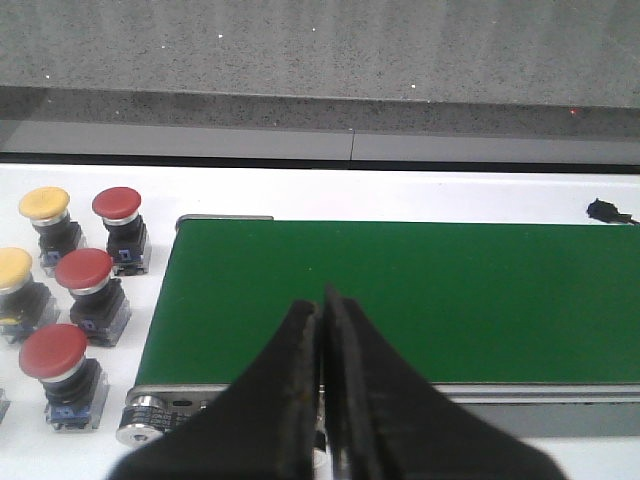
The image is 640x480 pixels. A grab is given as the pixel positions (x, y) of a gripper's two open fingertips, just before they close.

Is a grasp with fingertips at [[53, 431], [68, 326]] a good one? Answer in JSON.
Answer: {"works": true}

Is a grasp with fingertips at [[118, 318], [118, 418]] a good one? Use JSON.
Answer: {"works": false, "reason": "slips"}

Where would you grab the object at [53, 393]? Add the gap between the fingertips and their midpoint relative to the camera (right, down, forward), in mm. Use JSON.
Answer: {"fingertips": [[17, 402], [111, 348]], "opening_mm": 61, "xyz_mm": [-168, 103, 326]}

